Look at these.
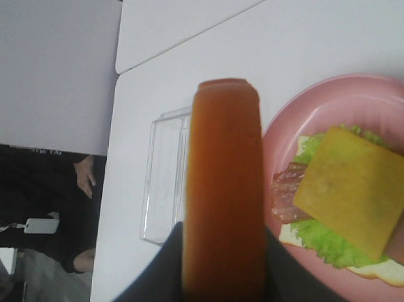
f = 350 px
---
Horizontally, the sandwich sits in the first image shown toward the right.
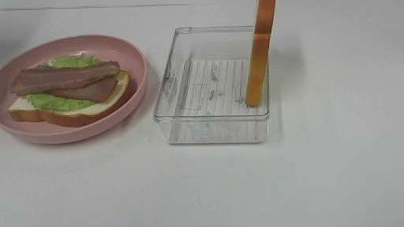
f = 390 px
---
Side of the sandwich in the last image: left.
